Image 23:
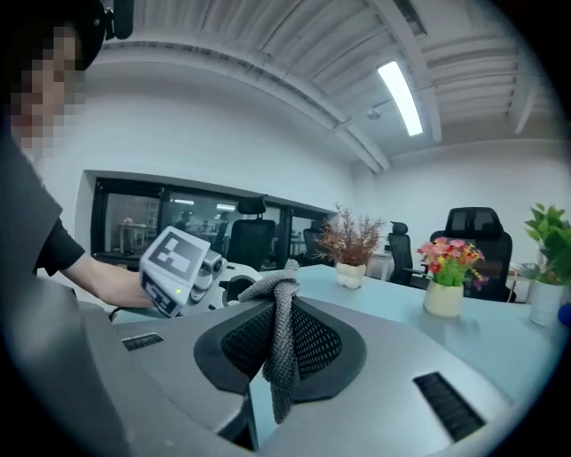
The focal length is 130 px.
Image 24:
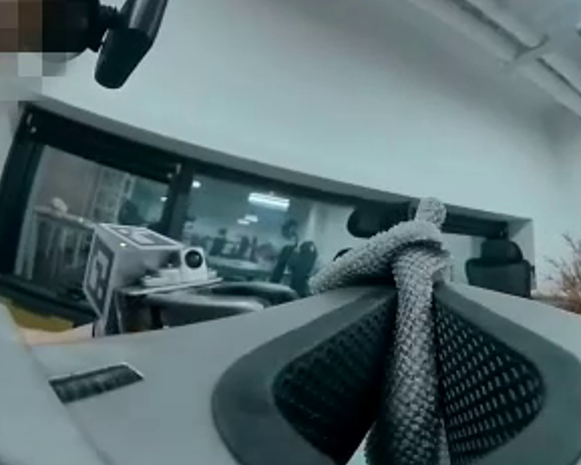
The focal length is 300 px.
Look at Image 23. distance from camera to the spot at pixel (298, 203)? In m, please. 2.26 metres.
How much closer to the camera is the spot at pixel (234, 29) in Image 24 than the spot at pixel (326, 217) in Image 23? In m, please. 1.21 metres.
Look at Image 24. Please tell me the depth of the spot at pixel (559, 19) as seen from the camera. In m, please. 1.56 metres.
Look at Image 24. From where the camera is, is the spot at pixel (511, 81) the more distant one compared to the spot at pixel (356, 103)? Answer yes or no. Yes.
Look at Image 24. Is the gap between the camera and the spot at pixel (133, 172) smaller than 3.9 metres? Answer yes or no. Yes.
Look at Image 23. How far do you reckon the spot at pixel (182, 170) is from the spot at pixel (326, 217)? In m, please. 2.76 metres.
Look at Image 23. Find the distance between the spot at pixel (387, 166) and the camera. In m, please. 2.51 metres.
